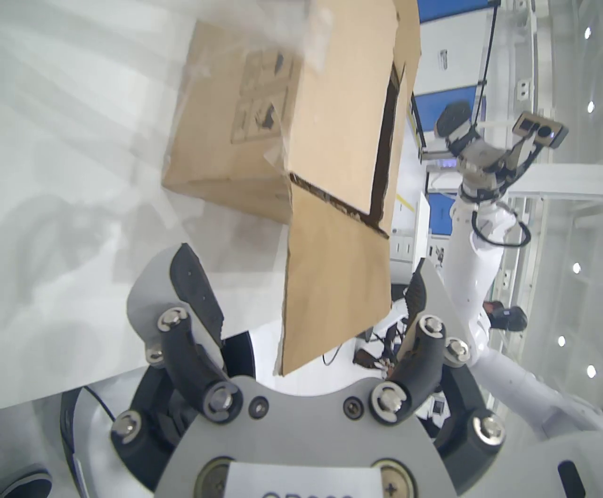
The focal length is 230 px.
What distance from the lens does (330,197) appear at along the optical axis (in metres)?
0.19

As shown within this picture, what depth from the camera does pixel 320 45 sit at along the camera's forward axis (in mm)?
150

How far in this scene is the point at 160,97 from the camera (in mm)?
211

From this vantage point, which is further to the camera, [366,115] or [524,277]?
[524,277]

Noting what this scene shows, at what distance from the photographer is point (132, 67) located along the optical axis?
0.615 ft

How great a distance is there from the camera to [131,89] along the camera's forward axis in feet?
0.62

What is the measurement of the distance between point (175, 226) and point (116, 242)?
0.06 m

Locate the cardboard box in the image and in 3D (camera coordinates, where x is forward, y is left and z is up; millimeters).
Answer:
[236,118], at (170, 54, 101)

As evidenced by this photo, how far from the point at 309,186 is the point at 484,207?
1.201 feet

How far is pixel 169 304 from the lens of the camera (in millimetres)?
82

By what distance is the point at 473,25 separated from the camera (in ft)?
7.12

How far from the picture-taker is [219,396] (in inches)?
2.32

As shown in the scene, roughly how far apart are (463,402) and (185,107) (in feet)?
0.99

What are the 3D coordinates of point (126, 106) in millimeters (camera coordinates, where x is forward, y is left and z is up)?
(189, 162, 127)

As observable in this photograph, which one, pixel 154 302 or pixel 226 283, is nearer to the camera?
pixel 154 302

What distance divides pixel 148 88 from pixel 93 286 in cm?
18.9

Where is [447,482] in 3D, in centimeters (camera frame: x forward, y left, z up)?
(4.5, -3.1, -5.2)

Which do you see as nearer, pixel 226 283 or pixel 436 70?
pixel 226 283
